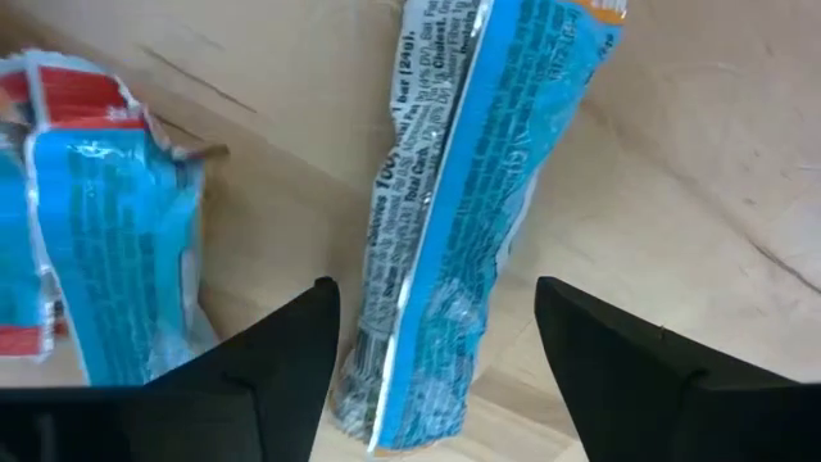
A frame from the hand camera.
Robot, is the blue bar seen at (457,220) under 7.9 cm from your finger tips?
A: Yes
B: No
-> A
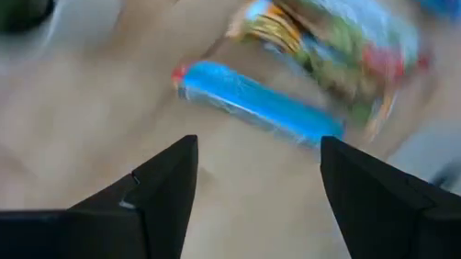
Robot, is the green-and-orange bar seen at (337,45) under 7 cm from your finger tips?
A: Yes
B: No
-> B
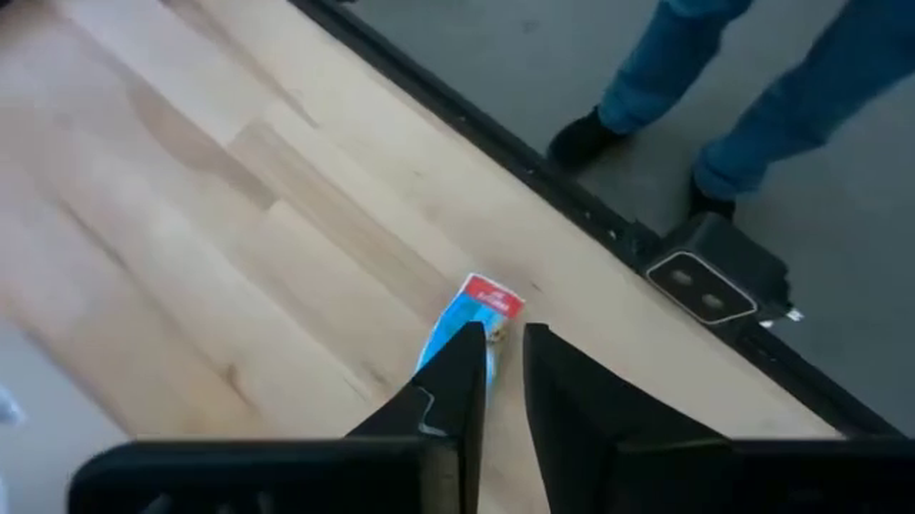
Robot, is the black frame rail seen at (601,214) under 10 cm from your finger tips?
A: No
B: Yes
-> A
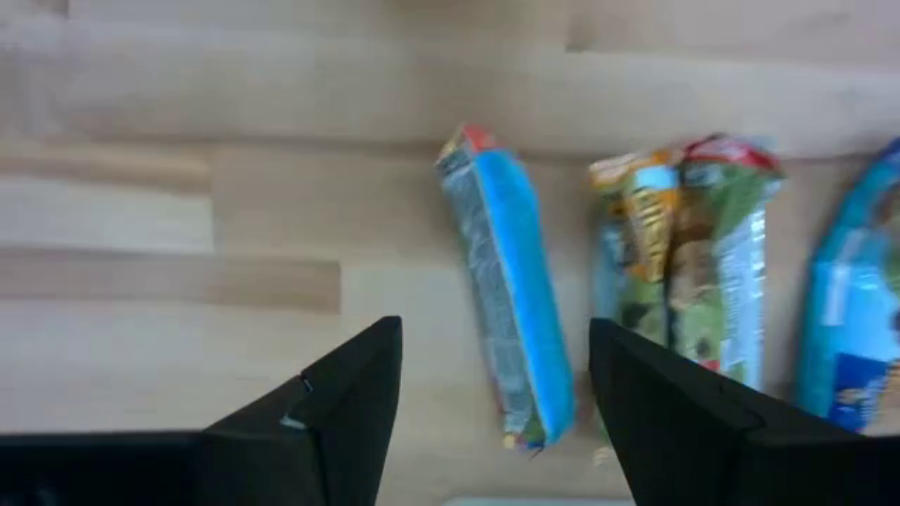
Robot, is the blue bar seen at (508,304) under 9 cm from your finger tips?
A: No
B: Yes
-> B
